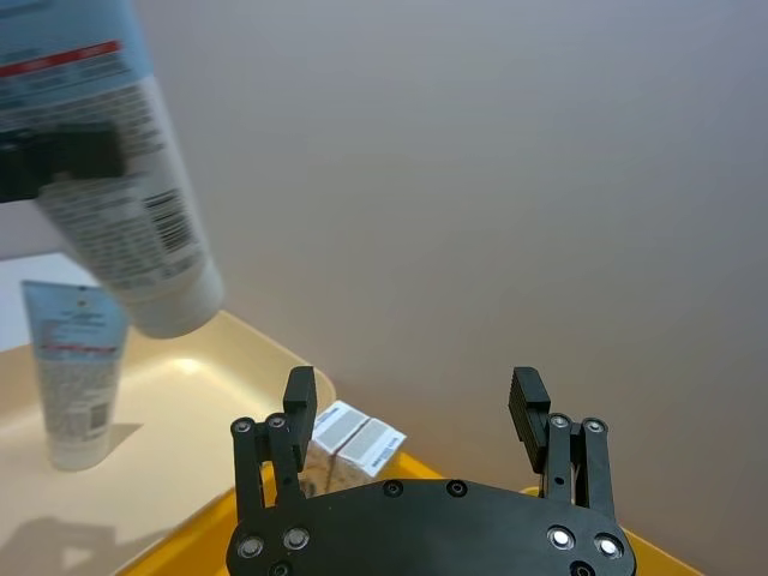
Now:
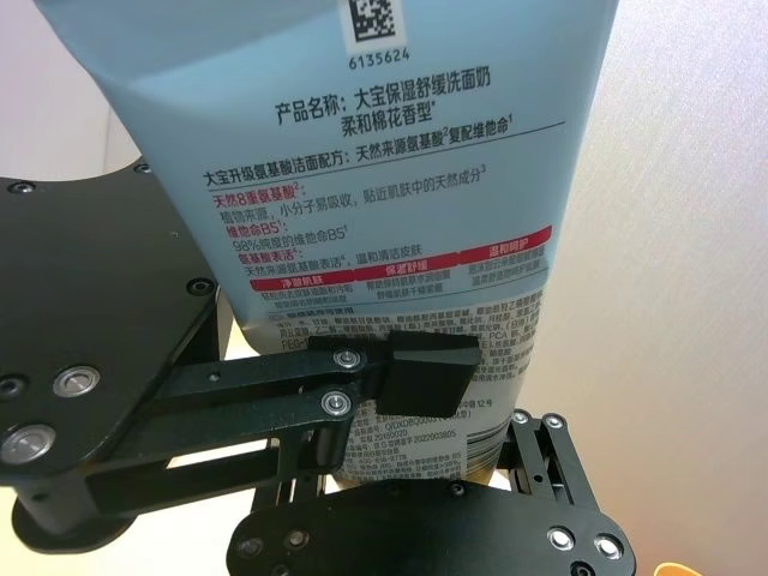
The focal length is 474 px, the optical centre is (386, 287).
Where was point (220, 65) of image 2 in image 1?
out of view
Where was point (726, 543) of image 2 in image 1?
hidden
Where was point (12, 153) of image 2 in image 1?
out of view
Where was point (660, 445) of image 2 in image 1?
hidden
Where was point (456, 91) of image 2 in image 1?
out of view
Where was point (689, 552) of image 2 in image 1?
hidden
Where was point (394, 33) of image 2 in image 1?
out of view
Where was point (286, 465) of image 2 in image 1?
on the gripper
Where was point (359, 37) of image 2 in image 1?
out of view
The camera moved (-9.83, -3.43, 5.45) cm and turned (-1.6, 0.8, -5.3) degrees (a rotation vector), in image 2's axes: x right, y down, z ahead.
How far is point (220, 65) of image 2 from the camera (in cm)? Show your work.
Same point in image 1: out of view, so can't triangulate
Estimated depth ≈ 5.6 cm
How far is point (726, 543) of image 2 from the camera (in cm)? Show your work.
Same point in image 1: hidden, so can't triangulate
Estimated depth ≈ 32.5 cm
